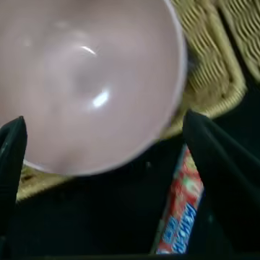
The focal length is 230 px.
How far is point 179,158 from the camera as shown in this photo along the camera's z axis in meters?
0.27

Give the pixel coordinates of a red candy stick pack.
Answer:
[182, 203]

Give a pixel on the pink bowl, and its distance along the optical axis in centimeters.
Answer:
(68, 79), 21.9 centimeters

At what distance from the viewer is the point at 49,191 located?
0.23 meters

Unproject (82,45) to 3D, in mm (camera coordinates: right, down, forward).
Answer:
(-46, -81, 220)

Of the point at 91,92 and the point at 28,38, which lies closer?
the point at 28,38

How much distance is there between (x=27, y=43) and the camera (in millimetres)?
191

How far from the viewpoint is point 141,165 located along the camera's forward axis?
10.30 inches

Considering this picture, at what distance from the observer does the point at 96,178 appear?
0.25m

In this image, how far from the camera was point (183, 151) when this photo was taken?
270mm

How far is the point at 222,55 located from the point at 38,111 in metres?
0.17

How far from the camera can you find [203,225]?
0.891ft

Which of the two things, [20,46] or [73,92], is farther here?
[73,92]

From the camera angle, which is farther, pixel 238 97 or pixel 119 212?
pixel 119 212

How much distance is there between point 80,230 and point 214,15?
0.790ft

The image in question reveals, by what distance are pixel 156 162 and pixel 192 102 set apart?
0.08 m

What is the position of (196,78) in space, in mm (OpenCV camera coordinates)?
(67, -54, 259)

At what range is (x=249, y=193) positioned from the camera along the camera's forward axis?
3.11 inches

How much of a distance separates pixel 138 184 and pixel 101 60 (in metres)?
0.14
